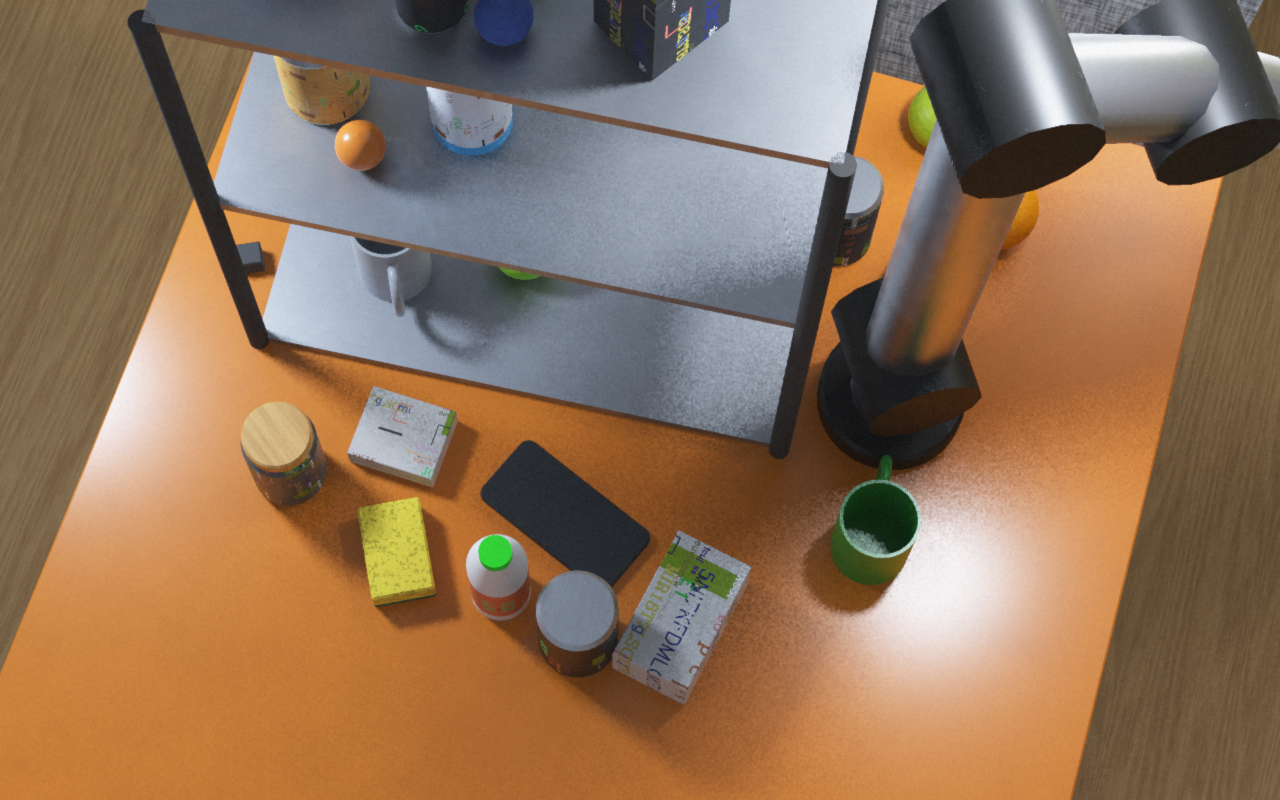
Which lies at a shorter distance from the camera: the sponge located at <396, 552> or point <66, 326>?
The sponge located at <396, 552>
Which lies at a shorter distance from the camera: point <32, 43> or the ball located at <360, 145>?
The ball located at <360, 145>
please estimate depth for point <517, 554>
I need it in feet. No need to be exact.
Roughly 7 feet
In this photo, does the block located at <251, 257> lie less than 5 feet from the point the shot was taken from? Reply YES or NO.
NO
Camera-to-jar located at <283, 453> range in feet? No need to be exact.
Roughly 7 feet
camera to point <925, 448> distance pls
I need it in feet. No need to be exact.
Roughly 7 feet
